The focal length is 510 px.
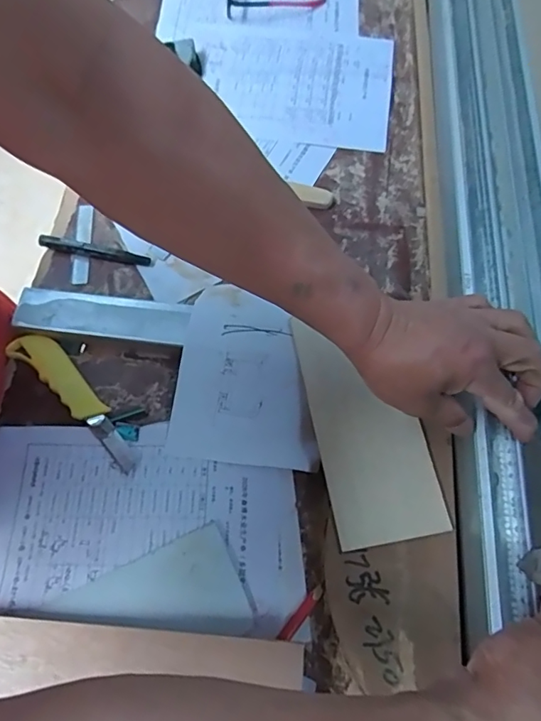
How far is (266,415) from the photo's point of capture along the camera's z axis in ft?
1.69

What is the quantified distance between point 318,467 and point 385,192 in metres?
0.35

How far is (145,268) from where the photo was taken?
604mm

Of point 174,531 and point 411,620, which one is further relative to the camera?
point 174,531

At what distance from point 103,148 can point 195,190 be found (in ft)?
0.17

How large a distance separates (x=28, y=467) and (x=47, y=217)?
1.41 metres

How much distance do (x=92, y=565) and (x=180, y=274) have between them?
0.32 metres

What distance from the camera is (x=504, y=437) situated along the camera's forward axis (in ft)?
1.36

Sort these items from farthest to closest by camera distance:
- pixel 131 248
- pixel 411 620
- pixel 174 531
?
pixel 131 248, pixel 174 531, pixel 411 620

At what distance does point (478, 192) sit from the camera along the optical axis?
518 mm

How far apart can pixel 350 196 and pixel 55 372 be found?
1.312 feet

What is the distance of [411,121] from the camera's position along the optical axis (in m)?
0.67

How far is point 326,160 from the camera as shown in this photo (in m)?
0.66

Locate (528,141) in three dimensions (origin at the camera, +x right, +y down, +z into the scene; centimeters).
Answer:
(26.4, -22.5, 52.6)

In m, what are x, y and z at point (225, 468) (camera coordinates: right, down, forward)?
(-0.045, 0.107, 0.506)

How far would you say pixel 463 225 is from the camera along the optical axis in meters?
0.51

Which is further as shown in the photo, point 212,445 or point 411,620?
point 212,445

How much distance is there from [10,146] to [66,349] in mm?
311

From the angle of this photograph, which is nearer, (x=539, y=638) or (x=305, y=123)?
(x=539, y=638)

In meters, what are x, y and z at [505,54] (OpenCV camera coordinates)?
(0.267, -0.349, 0.586)

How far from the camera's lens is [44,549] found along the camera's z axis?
1.577 feet

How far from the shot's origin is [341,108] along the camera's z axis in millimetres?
685

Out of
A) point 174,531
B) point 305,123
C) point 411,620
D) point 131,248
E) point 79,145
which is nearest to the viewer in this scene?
point 79,145
